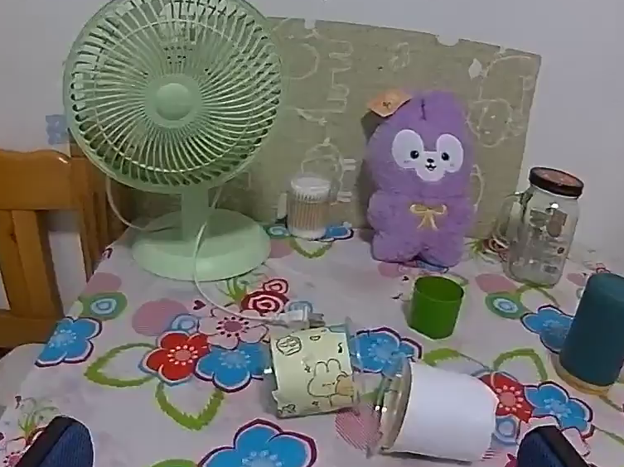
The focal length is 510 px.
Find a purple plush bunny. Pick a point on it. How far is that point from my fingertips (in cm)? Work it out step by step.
Where the fingertips would meet: pixel (301, 407), depth ≈ 13.1 cm
Purple plush bunny: pixel (419, 154), depth ≈ 59.7 cm
Forward = object depth − fingertip depth = 59.7 − 13.1 = 46.6 cm
Right of the fingertips ≈ 14.3 cm
Down from the fingertips ≈ -18.2 cm
Distance = √(forward² + right² + down²) = √(46.6² + 14.3² + (-18.2)²) = 52.0 cm
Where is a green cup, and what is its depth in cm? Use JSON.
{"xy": [432, 311], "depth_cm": 48.7}
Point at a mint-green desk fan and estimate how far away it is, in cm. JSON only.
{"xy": [171, 79], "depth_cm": 42.1}
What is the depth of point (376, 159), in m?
0.619
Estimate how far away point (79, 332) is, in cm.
46.7
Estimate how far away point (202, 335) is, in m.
0.481
